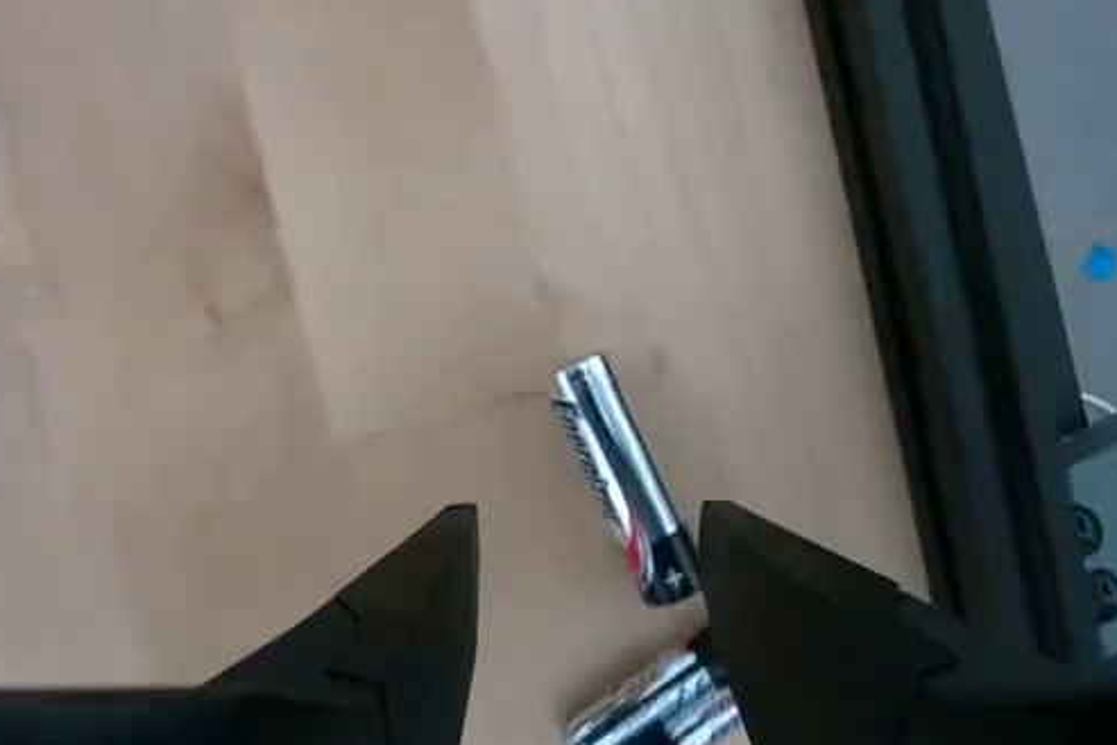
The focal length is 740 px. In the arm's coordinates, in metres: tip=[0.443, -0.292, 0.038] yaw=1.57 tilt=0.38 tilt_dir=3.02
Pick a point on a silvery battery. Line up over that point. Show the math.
Silvery battery: at (612, 483)
Going straight down, the gripper lands at: (563, 500)
Error right in the image ~ 0.008 m
Error up in the image ~ 0.004 m
Image right, in the arm's axes = (cos(yaw), sin(yaw)) = (cos(1.57), sin(1.57)) = (0.001, 1.000)
Image up, in the arm's axes = (-sin(yaw), cos(yaw)) = (-1.000, 0.001)
Move = error right * image right + error up * image up = 0.008 * (0.001, 1.000) + 0.004 * (-1.000, 0.001) = (-0.004, 0.008) m
New position = tip + move = (0.443, -0.292) + (-0.004, 0.008) = (0.439, -0.284) m
Distance to move = sqrt((-0.004)**2 + 0.008**2) = 0.009 m
Lined up to begin with (within 0.02 m)? 0.009 < 0.02, so yes
